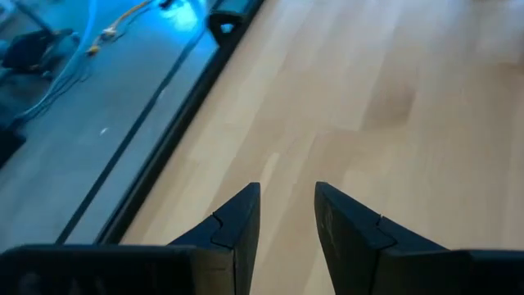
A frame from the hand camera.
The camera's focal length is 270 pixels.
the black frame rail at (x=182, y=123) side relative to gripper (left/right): left
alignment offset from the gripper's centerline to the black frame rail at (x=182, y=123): 5.3 inches to the left / 1.7 inches down
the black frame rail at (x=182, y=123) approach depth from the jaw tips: 11.5 inches
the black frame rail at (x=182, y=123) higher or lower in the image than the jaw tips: higher
